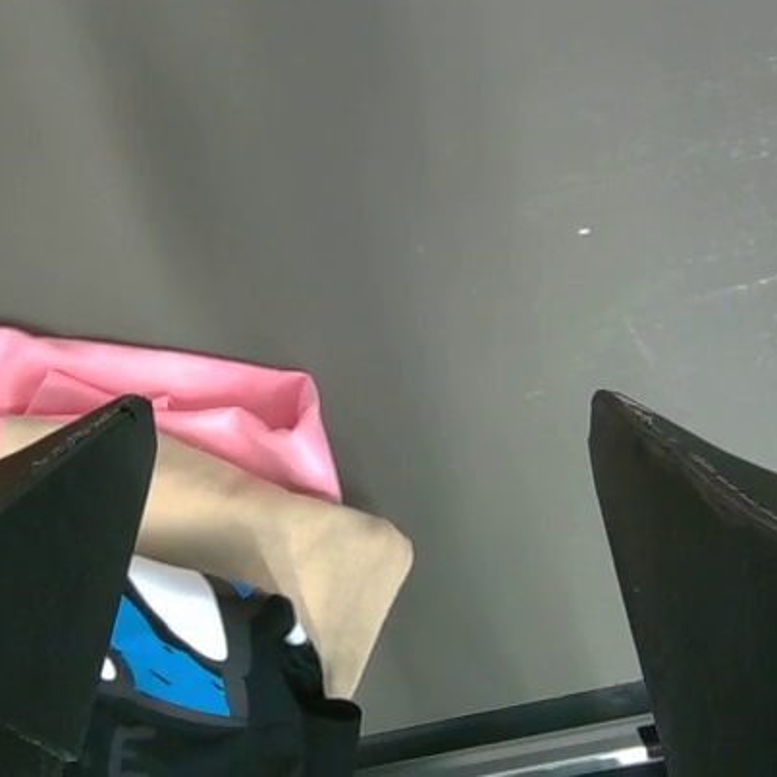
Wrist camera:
How far from the tips of my gripper is the pink cloth at <251, 415> (millimetres)? Reply in plain English.
180 mm in a straight line.
